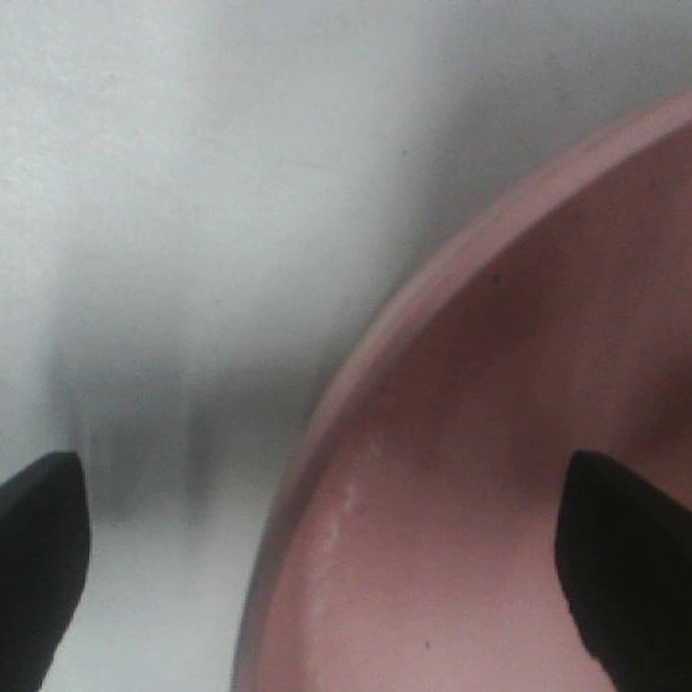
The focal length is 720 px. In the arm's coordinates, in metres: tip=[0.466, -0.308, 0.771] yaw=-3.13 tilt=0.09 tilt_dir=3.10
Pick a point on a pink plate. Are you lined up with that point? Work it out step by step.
Pink plate: pixel (464, 477)
Spot straight below the gripper: (319, 491)
Gap right in the picture ≈ 0.026 m
Gap up in the picture ≈ 0.001 m
Picture right, in the arm's axes = (cos(yaw), sin(yaw)) = (cos(-3.13), sin(-3.13)) = (-1.000, -0.012)
Picture up, in the arm's axes = (-sin(yaw), cos(yaw)) = (0.012, -1.000)
Move = gap right × picture right + gap up × picture up = 0.026 × (-1.000, -0.012) + 0.001 × (0.012, -1.000) = (-0.026, -0.001) m
Goal = tip + move = (0.466, -0.308) + (-0.026, -0.001) = (0.440, -0.309) m
Distance to move = √((-0.026)² + (-0.001)²) = 0.026 m
Lined up (within 0.02 m)? 0.026 ≥ 0.02, so no
